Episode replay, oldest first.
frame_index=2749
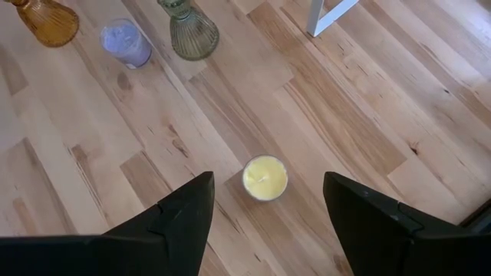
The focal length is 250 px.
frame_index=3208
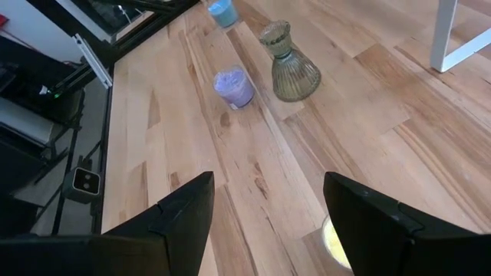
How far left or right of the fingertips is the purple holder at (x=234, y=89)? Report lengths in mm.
Left by 35 mm.
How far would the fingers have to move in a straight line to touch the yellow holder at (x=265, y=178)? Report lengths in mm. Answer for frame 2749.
169 mm.
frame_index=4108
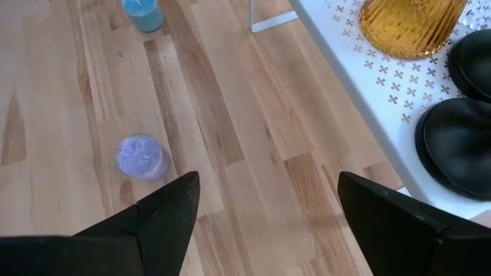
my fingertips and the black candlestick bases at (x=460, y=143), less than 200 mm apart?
Yes.
